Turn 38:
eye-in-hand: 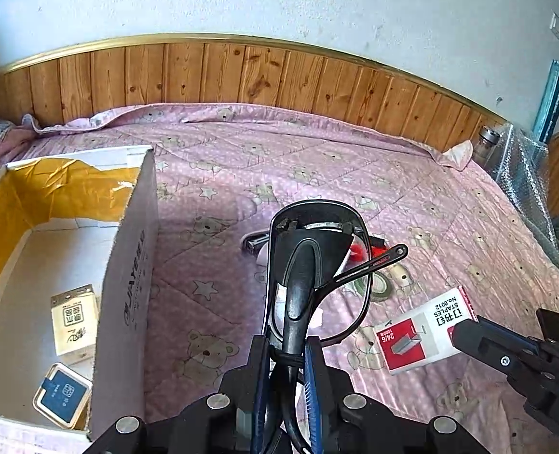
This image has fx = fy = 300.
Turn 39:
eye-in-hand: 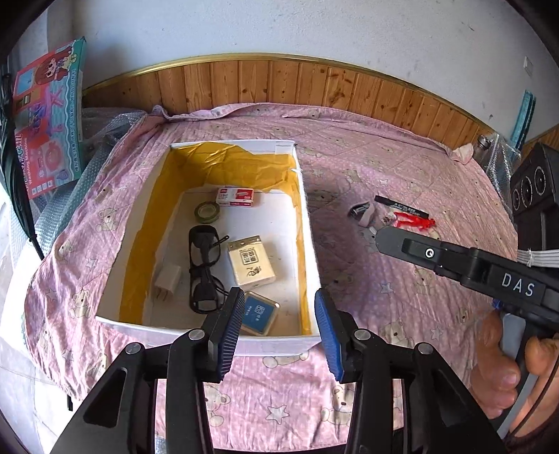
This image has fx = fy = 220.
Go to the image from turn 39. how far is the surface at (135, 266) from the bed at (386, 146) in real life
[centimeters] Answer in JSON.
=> {"value_cm": 74.9}
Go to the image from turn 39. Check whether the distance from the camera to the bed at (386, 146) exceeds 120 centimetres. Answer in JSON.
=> {"value": false}
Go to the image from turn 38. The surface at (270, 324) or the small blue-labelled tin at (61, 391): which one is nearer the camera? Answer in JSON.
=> {"value": "surface at (270, 324)"}
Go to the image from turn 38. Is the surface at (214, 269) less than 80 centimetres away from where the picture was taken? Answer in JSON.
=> {"value": true}
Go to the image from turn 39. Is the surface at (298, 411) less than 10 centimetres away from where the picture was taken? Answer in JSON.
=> {"value": false}
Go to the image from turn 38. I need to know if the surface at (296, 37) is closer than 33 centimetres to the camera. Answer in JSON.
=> {"value": false}
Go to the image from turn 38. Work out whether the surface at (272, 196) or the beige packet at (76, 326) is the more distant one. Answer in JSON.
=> {"value": "surface at (272, 196)"}
